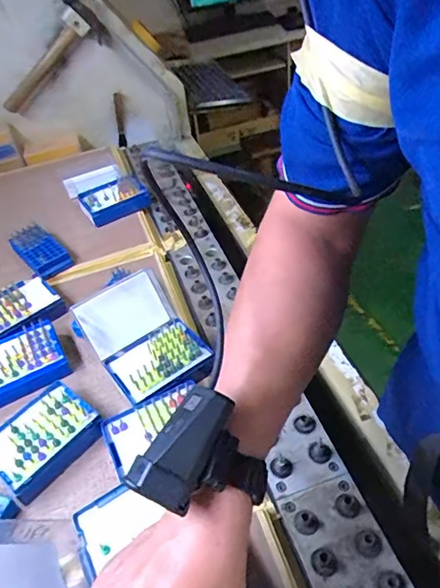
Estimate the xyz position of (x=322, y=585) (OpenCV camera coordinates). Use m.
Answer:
(0.085, 0.243, 0.392)

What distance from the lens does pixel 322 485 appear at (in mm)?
452

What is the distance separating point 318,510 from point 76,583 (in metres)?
0.22

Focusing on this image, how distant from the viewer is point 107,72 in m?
1.05

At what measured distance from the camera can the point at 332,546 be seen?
411mm

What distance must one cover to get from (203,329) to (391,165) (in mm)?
369

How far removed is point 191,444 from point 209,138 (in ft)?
7.87

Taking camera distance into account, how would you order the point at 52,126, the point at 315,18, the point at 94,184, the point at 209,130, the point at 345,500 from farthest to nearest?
the point at 209,130 > the point at 52,126 > the point at 94,184 > the point at 345,500 > the point at 315,18

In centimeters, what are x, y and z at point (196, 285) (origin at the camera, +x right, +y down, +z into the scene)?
(-3.4, -1.2, 67.6)

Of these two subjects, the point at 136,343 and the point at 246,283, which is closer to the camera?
the point at 246,283

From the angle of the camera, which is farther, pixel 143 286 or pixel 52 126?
pixel 52 126

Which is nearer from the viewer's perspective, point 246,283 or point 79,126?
point 246,283

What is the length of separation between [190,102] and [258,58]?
4.379 feet

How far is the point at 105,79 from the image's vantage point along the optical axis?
1.06 metres

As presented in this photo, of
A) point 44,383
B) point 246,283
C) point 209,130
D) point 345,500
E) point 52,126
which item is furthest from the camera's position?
point 209,130

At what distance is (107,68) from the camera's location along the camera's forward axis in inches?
40.95

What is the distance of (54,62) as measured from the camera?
3.149 ft

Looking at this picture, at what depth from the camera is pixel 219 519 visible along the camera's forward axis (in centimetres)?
28.8

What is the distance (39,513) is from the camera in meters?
0.44

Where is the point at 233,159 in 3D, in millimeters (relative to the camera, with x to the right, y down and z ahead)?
(79, -808, 2860)

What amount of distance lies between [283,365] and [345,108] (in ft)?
0.58

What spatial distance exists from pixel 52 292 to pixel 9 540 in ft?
1.17

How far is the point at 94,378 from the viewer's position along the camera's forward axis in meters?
0.56
